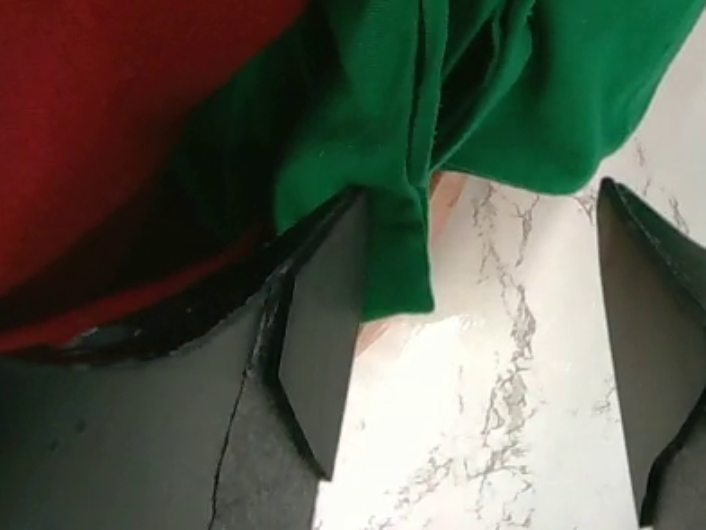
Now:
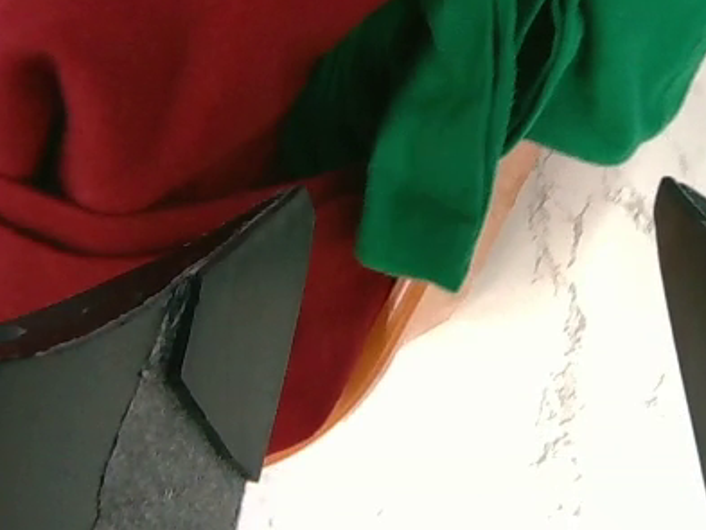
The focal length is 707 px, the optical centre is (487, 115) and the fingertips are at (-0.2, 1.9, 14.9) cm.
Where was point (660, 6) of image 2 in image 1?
[627, 10]
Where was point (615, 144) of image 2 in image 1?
[573, 172]
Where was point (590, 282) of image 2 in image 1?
[540, 282]
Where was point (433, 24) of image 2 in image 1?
[344, 50]
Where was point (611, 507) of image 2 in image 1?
[561, 516]
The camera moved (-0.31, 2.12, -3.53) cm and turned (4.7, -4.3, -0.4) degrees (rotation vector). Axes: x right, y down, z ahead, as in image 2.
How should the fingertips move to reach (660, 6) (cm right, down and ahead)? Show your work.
Same point in image 1: (627, 10)
Lens distortion: small
With the camera's turn undone = (627, 10) rotated by (-4.7, 4.3, 0.4) degrees = (682, 69)
Shift in y = 69 − 6 = 63 px
Pixels from centre = 69 − 115 = -46 px
Depth = (focal length × move down − pixels from centre × move ahead) ÷ shift = (707 × 2.12 − (-46) × (-3.53)) ÷ 63 = (1498.84 − 162.38) ÷ 63 = 1336.46 ÷ 63 = 21.2 cm
Right of the camera = (x − centre x) × depth ÷ focal length = (660 − 487) × 21.2 ÷ 707 = 5.2 cm
Down from the camera = (y − centre y) × depth ÷ focal length = (6 − 115) × 21.2 ÷ 707 = -3.3 cm
From the fingertips = (right, down, depth) − fingertips = (5.2, -3.3, 21.2) − (-0.2, 1.9, 14.9) = (5.4, -5.2, 6.3) cm
Between the fingers? no
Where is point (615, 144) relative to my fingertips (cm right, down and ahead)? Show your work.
Same point in image 1: (573, 172)
Lens distortion: small
With the camera's turn undone = (573, 172) rotated by (-4.7, 4.3, 0.4) degrees = (628, 233)
Shift in y = 233 − 144 = 89 px
Pixels from centre = 233 − 115 = 118 px
Depth = (focal length × move down − pixels from centre × move ahead) ÷ shift = (707 × 2.12 − 118 × (-3.53)) ÷ 89 = (1498.84 − (-416.54)) ÷ 89 = 1915.38 ÷ 89 = 21.5 cm
Right of the camera = (x − centre x) × depth ÷ focal length = (615 − 487) × 21.5 ÷ 707 = 3.9 cm
Down from the camera = (y − centre y) × depth ÷ focal length = (144 − 115) × 21.5 ÷ 707 = 0.9 cm
From the fingertips = (right, down, depth) − fingertips = (3.9, 0.9, 21.5) − (-0.2, 1.9, 14.9) = (4.1, -1.0, 6.6) cm
Between the fingers? no
